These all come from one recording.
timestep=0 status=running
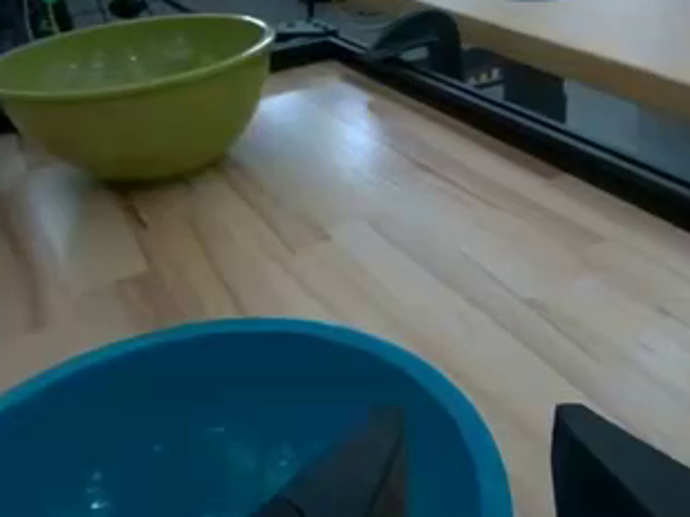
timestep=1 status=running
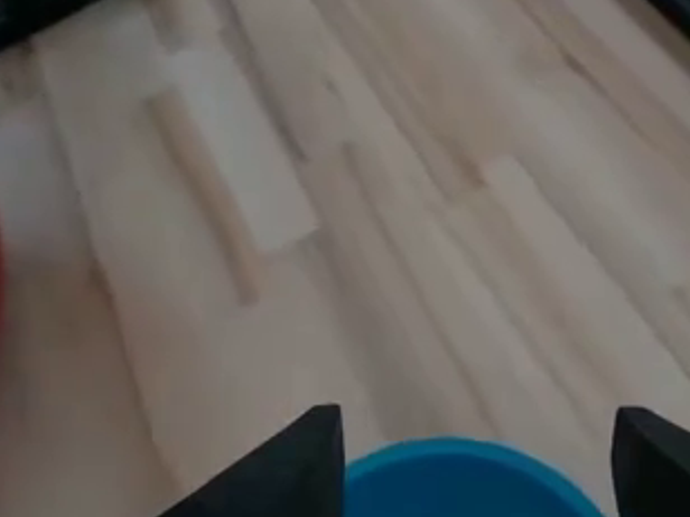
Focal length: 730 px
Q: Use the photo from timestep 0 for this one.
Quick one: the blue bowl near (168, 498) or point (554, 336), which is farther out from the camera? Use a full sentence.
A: Measured from the camera, the farther of point (554, 336) and the blue bowl near (168, 498) is point (554, 336).
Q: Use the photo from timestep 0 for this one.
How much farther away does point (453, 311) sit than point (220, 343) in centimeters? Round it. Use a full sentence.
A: From the camera, point (453, 311) is more distant than point (220, 343) by 11 cm.
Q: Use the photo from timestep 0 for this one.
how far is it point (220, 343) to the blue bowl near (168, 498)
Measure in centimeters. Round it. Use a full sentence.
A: Point (220, 343) and the blue bowl near (168, 498) are 5 cm apart.
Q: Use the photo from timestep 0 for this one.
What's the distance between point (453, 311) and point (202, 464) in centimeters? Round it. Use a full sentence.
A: As the crow flies, point (453, 311) to point (202, 464) is 15 cm.
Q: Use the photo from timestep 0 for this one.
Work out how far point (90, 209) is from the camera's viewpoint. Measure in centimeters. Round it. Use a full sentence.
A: The camera sees point (90, 209) at a depth of 49 cm.
